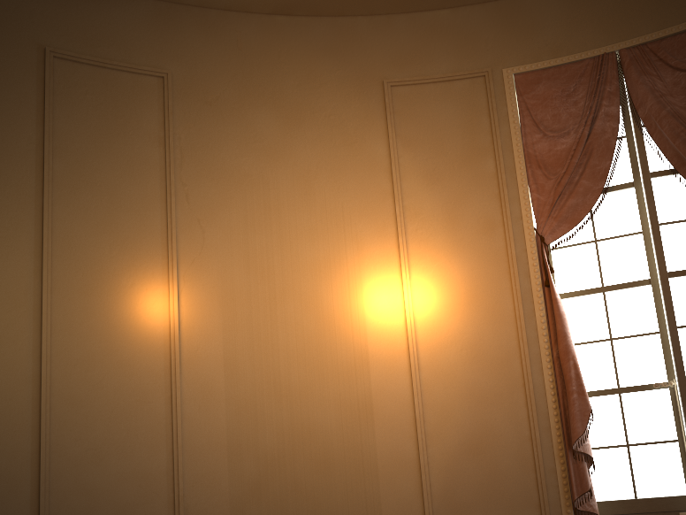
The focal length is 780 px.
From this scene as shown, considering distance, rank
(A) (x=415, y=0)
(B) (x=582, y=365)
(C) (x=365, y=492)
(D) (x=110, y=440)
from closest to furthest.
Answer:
(D) (x=110, y=440)
(C) (x=365, y=492)
(B) (x=582, y=365)
(A) (x=415, y=0)

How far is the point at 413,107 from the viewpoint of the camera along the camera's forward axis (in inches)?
199

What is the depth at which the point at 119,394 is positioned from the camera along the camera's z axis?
13.7 feet

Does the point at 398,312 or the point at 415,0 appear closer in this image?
the point at 398,312

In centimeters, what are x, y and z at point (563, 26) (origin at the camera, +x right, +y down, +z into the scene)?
(140, -146, 498)

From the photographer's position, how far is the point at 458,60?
16.8ft

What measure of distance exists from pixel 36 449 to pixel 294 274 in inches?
66.2

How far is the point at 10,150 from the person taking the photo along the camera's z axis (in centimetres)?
424

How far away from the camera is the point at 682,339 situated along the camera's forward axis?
4.37 metres

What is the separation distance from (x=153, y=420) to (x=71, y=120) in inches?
67.8

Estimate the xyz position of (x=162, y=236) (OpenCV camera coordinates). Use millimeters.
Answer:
(-1026, -116, 4536)

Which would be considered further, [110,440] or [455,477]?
[455,477]

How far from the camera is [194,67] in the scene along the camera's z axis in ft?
16.1

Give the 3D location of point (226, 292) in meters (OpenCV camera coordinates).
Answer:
(-0.67, 0.20, 4.57)

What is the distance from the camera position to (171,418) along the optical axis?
4.27 m

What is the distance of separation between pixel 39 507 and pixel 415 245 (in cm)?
250

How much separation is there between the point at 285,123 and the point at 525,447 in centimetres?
245

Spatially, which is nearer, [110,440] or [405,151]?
[110,440]

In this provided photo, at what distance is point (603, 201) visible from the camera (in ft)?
15.9

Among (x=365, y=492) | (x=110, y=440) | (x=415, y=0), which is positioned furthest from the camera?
(x=415, y=0)

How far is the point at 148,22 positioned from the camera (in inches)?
192

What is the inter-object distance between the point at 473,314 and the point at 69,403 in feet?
7.54

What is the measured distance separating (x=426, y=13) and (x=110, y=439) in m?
3.30
